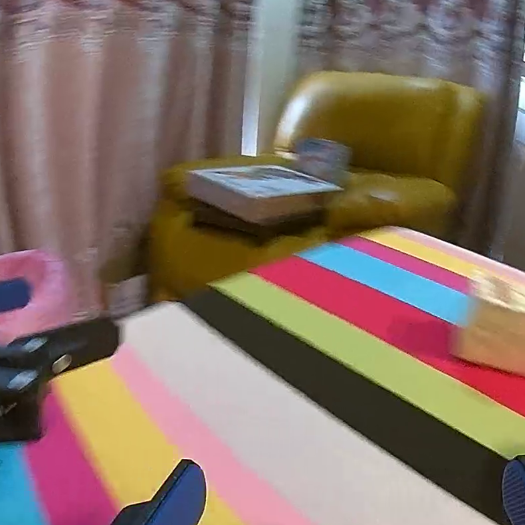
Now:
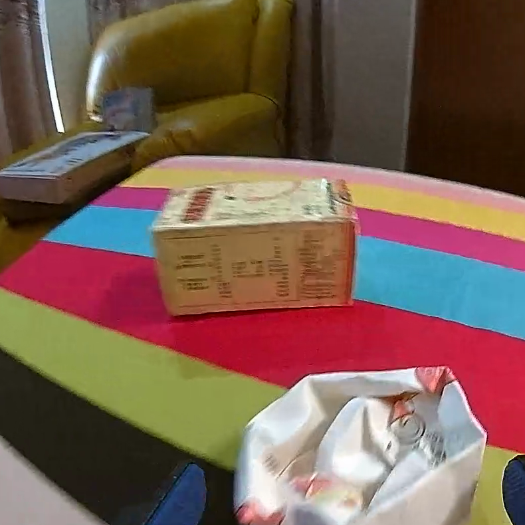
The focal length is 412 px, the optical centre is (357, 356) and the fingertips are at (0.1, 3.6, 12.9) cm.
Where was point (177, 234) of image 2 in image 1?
[496, 307]
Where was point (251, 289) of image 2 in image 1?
[517, 358]
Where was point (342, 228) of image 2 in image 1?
out of view
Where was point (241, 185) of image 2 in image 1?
[520, 286]
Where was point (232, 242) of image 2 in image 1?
[523, 325]
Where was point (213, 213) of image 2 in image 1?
[515, 301]
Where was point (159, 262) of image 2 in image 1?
[470, 319]
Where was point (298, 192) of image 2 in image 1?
out of view
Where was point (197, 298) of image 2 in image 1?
[479, 351]
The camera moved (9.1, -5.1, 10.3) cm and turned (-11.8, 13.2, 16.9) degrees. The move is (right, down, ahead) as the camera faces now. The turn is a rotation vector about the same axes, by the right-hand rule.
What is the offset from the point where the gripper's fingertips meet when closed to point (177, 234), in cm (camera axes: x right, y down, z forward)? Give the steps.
Match in image 1: (496, 307)
Lens distortion: too large to triangulate
Depth by eye ≈ 17.1 cm
Right of the camera ≈ -8.3 cm
Down from the camera ≈ -5.7 cm
From the fingertips = (right, down, depth) − fingertips = (-8.3, -5.7, 17.1) − (0.1, 3.6, 12.9) = (-8.4, -9.3, 4.2) cm
Between the fingers? no
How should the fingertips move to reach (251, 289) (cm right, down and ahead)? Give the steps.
Match in image 1: (517, 358)
Lens distortion: too large to triangulate
Depth by eye ≈ 19.7 cm
Right of the camera ≈ -5.2 cm
Down from the camera ≈ -3.3 cm
From the fingertips = (right, down, depth) − fingertips = (-5.2, -3.3, 19.7) − (0.1, 3.6, 12.9) = (-5.3, -6.9, 6.8) cm
Between the fingers? no
